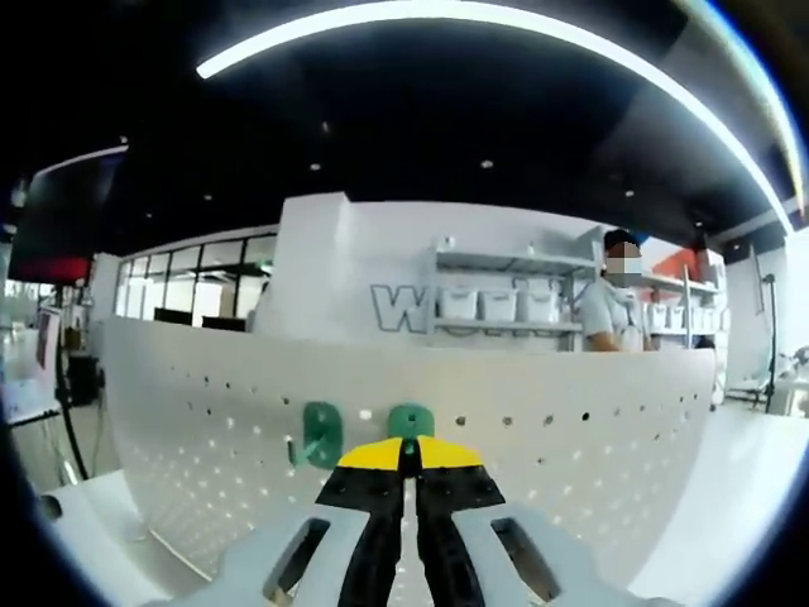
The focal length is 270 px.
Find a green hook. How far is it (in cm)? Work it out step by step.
Position in the image: (410, 420)
Endpoints: (388, 421), (434, 421)
Size in pixels = 434 - 388 = 46 px
Actual size: about 2.4 cm
Distance = focal length * actual size / size in pixels = 270 * 2.4 / 46 = 14.1 cm
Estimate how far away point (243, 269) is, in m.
3.423
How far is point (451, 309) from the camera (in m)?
1.988
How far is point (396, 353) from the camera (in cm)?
14.1
